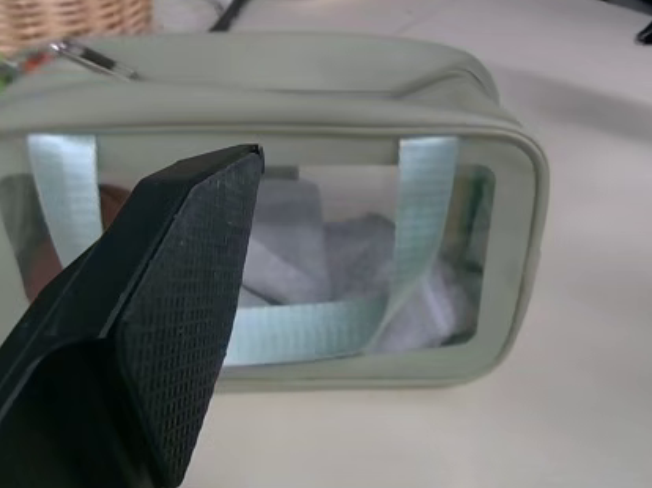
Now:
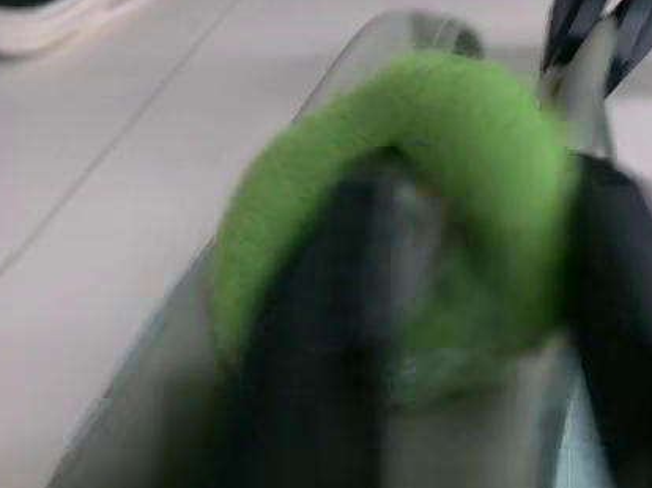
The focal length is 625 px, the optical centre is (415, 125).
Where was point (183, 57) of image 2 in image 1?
[399, 29]
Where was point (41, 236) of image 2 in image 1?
hidden
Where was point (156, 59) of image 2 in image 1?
[381, 24]
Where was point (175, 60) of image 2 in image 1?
[394, 29]
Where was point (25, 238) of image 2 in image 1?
hidden
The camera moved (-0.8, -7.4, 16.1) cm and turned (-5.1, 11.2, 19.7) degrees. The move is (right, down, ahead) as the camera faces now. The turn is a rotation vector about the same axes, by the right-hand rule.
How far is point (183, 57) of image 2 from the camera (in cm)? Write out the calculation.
In image 1: (399, 29)
Lens distortion: small
Corrected for the turn = (399, 29) rotated by (5.1, -11.2, -19.7) degrees = (232, 1)
Parallax in y = 1 − 57 = -56 px
Pixels from centre = 1 − 125 = -124 px
Depth = (focal length × move down − pixels from centre × move ahead) / parallax = (625 × (-7.4) − (-124) × 16.1) / (-56) = (-4625 − (-1996.4)) / (-56) = -2628.6 / (-56) = 46.9 cm
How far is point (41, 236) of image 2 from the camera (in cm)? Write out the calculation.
In image 1: hidden, so can't triangulate
Estimated depth ≈ 33.4 cm
